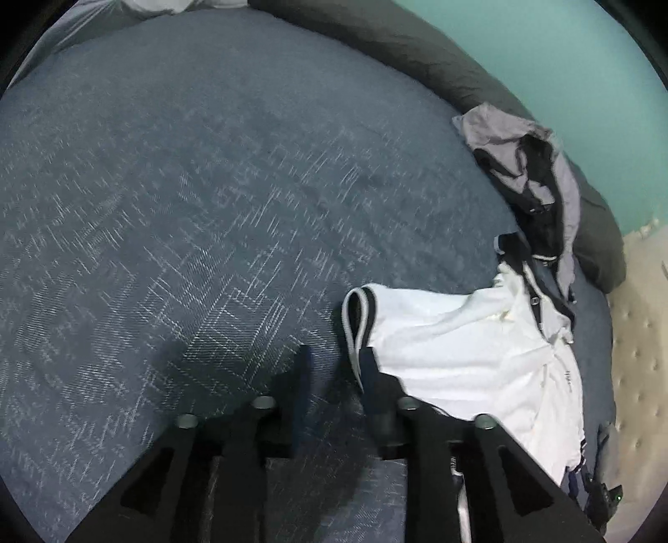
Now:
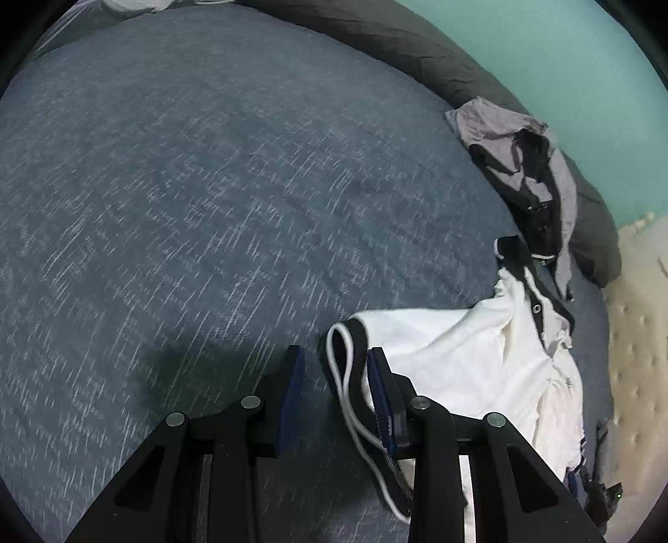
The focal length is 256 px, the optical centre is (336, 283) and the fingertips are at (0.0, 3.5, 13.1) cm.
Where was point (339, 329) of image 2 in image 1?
[357, 291]
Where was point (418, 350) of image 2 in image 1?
[418, 327]
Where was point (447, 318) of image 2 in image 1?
[445, 301]
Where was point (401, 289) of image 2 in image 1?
[402, 271]
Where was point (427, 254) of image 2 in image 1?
[428, 243]
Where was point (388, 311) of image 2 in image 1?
[391, 289]
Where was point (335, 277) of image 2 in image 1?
[343, 255]
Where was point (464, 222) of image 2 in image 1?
[465, 219]
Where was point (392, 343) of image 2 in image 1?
[396, 316]
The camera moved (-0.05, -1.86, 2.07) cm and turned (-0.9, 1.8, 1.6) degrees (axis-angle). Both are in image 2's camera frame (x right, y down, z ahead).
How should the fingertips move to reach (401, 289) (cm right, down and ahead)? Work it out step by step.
Same point in image 1: (402, 271)
Lens distortion: small
Corrected for the turn = (402, 271) rotated by (0.9, -1.8, -1.6) degrees = (393, 265)
Parallax in y = 265 - 289 = -24 px
Pixels from centre = 265 - 283 = -18 px
Depth = (focal length * move down - pixels from centre * move ahead) / parallax = (256 * (-1.86) - (-18) * 2.07) / (-24) = (-476.16 - (-37.26)) / (-24) = -438.9 / (-24) = 18.3 cm
Right of the camera = (x - centre x) * depth / focal length = (401 - 336) * 18.3 / 256 = 4.6 cm
Down from the camera = (y - centre y) * depth / focal length = (289 - 283) * 18.3 / 256 = 0.4 cm
Offset = (right, down, depth) - fingertips = (4.6, 0.4, 18.3) - (0.0, 3.5, 13.1) = (4.6, -3.1, 5.2) cm
If I closed now, would that point be between the fingertips? no
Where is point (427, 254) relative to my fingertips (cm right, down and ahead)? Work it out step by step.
Same point in image 1: (428, 243)
Lens distortion: small
Corrected for the turn = (428, 243) rotated by (0.9, -1.8, -1.6) degrees = (418, 237)
Parallax in y = 237 - 254 = -17 px
Pixels from centre = 237 - 283 = -46 px
Depth = (focal length * move down - pixels from centre * move ahead) / parallax = (256 * (-1.86) - (-46) * 2.07) / (-17) = (-476.16 - (-95.22)) / (-17) = -380.94 / (-17) = 22.4 cm
Right of the camera ~ 8.4 cm
Down from the camera ~ -2.7 cm
Offset = (right, down, depth) - fingertips = (8.4, -2.7, 22.4) - (0.0, 3.5, 13.1) = (8.4, -6.2, 9.3) cm
If I closed now, would that point be between the fingertips? no
